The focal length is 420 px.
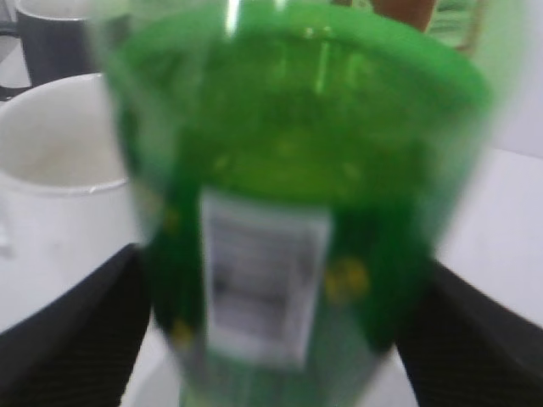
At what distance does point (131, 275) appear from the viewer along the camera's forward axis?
105 millimetres

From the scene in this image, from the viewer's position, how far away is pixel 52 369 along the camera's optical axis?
6.9 centimetres

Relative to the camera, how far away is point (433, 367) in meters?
0.09

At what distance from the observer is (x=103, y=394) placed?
91mm

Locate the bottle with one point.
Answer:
[288,195]

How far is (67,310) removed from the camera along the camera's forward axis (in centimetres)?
8.4

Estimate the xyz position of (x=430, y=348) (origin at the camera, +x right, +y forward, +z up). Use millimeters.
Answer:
(35, 93, -35)

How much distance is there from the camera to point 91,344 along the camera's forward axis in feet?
0.28

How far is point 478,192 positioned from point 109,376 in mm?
305

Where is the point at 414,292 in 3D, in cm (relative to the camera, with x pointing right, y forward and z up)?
(3.4, 10.0, -2.5)

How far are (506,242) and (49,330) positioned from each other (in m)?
0.29

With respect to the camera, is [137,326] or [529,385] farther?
[137,326]

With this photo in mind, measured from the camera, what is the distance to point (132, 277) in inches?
4.16

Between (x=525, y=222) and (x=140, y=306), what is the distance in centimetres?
28.8

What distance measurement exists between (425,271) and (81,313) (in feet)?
0.25

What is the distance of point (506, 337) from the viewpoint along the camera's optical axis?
7.3cm

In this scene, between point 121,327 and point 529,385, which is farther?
point 121,327
